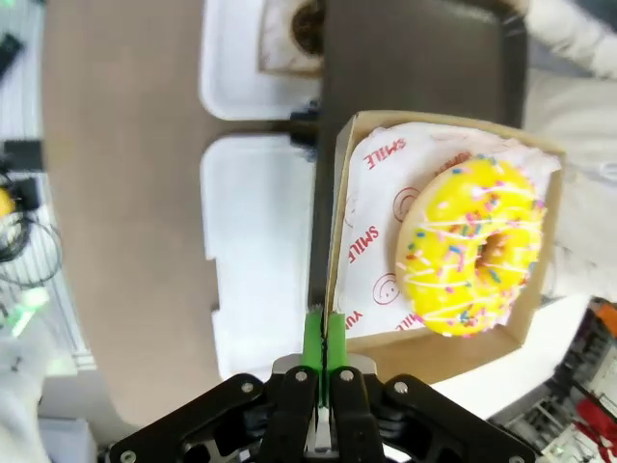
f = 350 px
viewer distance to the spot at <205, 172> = 47.1cm
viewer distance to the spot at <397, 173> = 15.9cm
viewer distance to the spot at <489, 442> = 7.0cm
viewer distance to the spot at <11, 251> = 52.6cm
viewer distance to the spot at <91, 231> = 46.3cm
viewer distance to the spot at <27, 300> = 57.3cm
